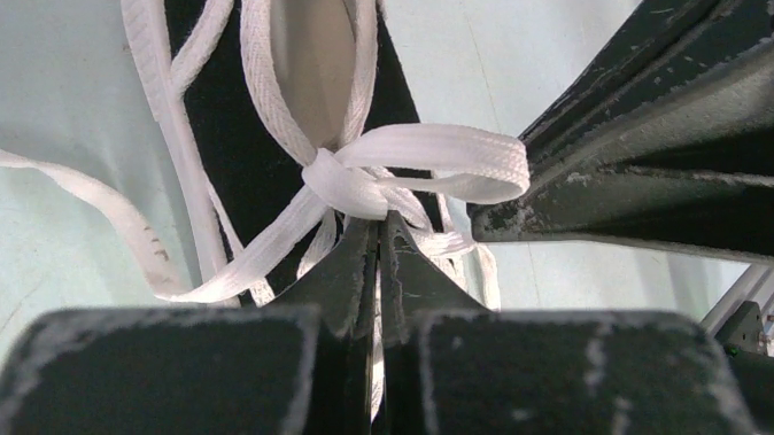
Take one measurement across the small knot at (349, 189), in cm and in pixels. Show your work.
True size ≈ 2.3 cm
Edges: (308, 166), (386, 211)
Size in pixels = √((386 − 308)² + (211 − 166)²) = 90 px
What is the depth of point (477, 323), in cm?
3.3
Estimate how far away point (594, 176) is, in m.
0.114
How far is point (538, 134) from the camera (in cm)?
11.6
